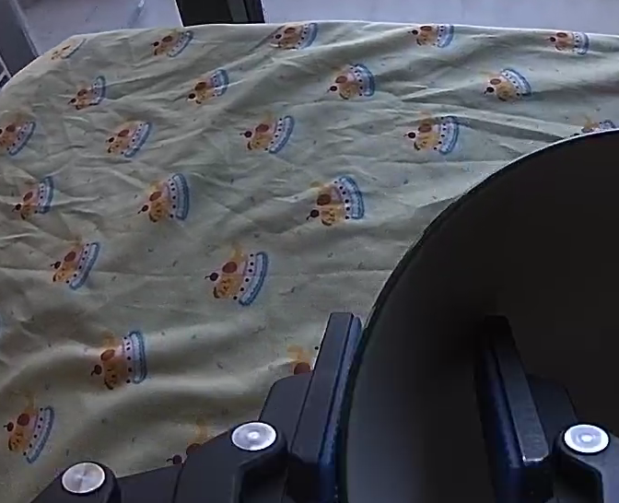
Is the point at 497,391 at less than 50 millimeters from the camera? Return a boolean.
false
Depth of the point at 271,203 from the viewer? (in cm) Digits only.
36.1
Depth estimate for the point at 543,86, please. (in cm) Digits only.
38.6
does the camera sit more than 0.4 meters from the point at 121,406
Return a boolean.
false
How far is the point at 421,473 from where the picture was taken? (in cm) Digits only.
9.8
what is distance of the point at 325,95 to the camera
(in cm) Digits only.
41.0
